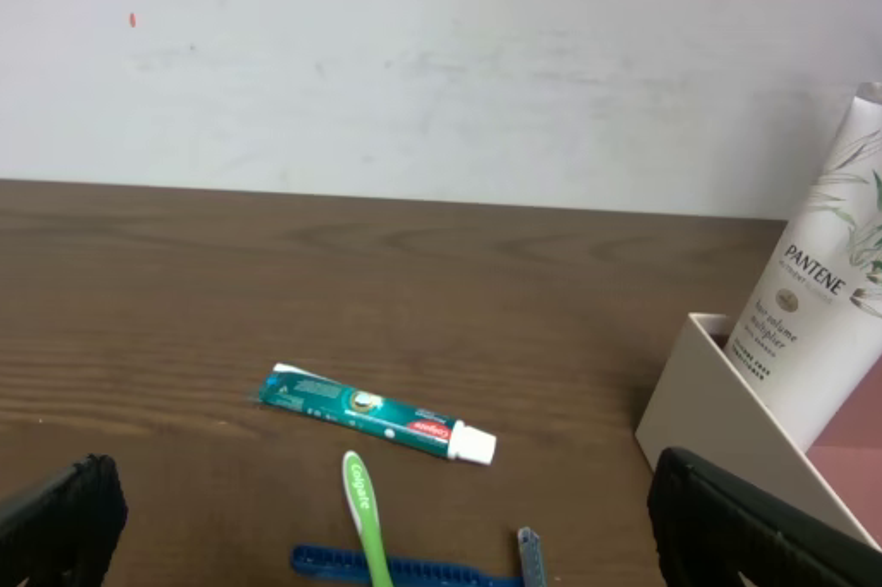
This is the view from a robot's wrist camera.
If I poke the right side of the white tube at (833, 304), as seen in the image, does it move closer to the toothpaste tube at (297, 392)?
yes
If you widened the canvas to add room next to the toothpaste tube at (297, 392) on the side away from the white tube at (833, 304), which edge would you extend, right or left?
left
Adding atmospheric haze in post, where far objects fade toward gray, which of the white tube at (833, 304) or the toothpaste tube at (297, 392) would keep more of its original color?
the white tube
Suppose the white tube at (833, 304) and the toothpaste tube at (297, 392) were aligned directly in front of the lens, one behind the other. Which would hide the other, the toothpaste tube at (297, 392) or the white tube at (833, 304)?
the white tube
